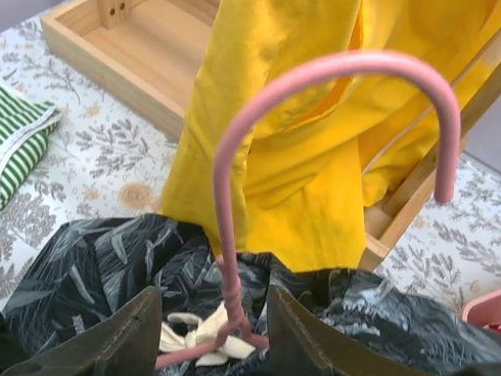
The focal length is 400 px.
Q: How far should you strafe to line up with the yellow garment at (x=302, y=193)?
A: Around 92 mm right.
Q: In the direction the gripper is pointing, how far off is the yellow garment?
A: The yellow garment: 242 mm.
